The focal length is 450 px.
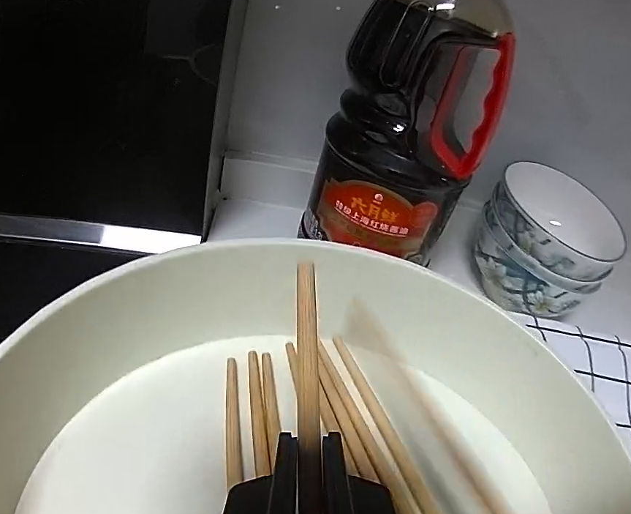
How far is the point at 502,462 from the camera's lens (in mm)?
205

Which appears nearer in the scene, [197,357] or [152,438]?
[152,438]

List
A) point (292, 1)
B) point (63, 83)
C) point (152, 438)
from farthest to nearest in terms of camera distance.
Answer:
point (292, 1) > point (63, 83) > point (152, 438)

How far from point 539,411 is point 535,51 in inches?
10.84

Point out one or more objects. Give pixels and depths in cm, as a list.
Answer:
- dark soy sauce bottle (419,114): 24.6 cm

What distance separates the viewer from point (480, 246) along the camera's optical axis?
13.24 inches

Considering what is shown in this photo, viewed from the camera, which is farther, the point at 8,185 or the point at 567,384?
the point at 8,185

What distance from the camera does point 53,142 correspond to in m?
0.259

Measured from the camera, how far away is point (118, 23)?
216mm

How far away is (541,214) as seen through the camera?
325mm

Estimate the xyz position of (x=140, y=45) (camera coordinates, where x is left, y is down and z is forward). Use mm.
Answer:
(99, -127, 227)

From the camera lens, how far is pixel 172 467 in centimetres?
16.8

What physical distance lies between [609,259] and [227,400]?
277 mm

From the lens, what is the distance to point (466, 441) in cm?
21.2

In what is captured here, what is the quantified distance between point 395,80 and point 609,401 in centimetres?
28.3

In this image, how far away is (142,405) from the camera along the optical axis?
0.610ft

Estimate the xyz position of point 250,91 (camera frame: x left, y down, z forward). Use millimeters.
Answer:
(50, -132, 335)

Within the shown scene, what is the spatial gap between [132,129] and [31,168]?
0.283 feet
